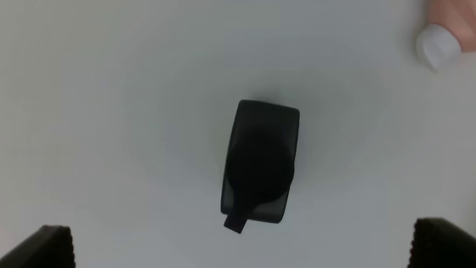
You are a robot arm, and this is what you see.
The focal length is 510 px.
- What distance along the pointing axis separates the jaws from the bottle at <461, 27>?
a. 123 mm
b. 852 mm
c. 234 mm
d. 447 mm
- c
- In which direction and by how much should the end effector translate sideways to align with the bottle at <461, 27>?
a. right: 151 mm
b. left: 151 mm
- a
